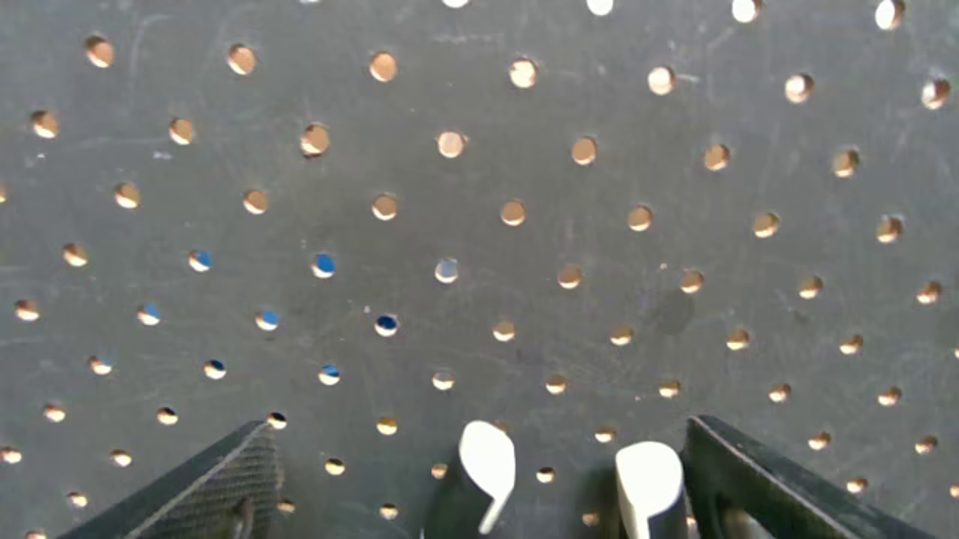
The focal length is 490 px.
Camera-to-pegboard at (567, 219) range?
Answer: 0.099 m
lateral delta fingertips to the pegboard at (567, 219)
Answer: 0.018 m right
